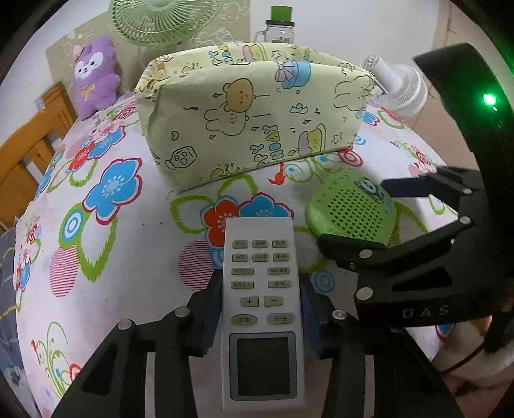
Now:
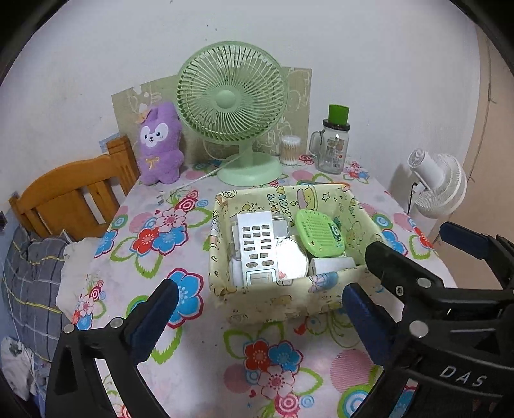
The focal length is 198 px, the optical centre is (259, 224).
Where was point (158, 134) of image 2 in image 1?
[92, 63]
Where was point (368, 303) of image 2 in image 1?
on the gripper
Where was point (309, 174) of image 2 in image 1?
hidden
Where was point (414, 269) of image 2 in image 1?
on the gripper
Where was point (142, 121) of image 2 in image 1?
[76, 59]
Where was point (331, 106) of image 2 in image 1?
[273, 7]
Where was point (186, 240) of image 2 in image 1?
[123, 136]
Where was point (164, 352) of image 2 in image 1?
[98, 261]
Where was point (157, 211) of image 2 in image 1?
[94, 131]
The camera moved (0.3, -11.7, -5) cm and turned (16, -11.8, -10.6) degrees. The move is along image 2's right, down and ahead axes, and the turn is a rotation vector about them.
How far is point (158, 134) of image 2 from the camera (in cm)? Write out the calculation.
In image 1: (92, 63)
Lens distortion: too large to triangulate
Depth by eye ≈ 42.2 cm
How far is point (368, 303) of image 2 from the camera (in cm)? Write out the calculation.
In image 1: it moves with the camera, so can't triangulate
Depth by eye ≈ 8.1 cm
